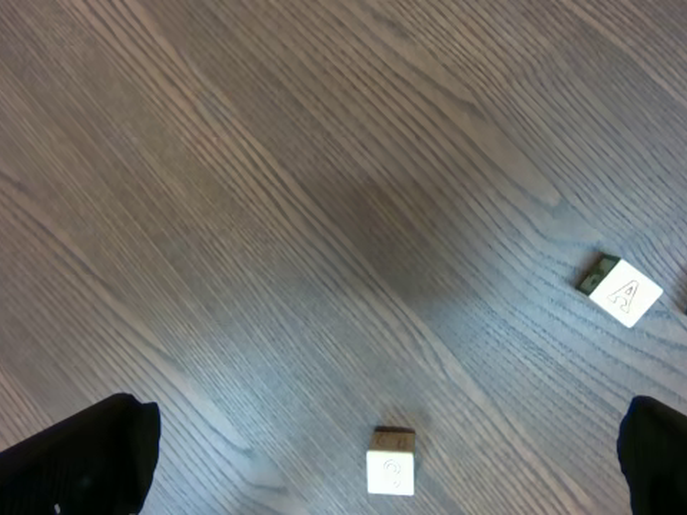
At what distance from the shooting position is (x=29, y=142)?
1.206ft

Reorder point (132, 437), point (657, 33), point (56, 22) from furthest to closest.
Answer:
point (56, 22) → point (657, 33) → point (132, 437)

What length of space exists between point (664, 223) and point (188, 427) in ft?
1.19

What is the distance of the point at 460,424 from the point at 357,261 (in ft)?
0.44

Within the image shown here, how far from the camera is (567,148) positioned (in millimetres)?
286

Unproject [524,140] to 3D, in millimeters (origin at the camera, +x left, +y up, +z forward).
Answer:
(-116, 75, 291)

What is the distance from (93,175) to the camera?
0.36 meters

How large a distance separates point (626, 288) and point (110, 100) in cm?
37.1

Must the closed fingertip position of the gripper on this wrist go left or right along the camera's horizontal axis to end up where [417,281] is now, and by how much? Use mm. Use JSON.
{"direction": "right", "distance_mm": 45}

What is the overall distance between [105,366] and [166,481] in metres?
0.10

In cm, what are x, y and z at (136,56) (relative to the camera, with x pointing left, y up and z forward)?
(14.9, 14.5, 34.3)

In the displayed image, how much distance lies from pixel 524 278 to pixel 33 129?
377mm

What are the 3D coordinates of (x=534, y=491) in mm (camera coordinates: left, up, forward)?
(-132, -161, 310)

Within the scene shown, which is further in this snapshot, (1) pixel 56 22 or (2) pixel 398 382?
(1) pixel 56 22

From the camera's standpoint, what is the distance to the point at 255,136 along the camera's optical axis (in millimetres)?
329

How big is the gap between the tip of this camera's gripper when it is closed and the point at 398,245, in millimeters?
225

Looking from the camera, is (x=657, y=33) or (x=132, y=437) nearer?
(x=132, y=437)

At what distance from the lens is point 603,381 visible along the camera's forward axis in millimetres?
294

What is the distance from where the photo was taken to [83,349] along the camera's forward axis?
1.228 ft

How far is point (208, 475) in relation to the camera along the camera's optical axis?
0.36 metres

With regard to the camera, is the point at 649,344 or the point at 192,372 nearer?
the point at 649,344

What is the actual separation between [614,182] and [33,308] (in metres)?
0.44

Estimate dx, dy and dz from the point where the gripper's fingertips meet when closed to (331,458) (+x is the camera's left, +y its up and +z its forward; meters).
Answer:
(0.013, -0.113, 0.244)

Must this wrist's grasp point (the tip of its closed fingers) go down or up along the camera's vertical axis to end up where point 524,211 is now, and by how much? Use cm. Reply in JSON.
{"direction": "up", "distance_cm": 6.4}

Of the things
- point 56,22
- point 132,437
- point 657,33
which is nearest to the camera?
point 132,437

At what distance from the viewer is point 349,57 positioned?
31.0 cm

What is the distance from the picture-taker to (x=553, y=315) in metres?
0.30
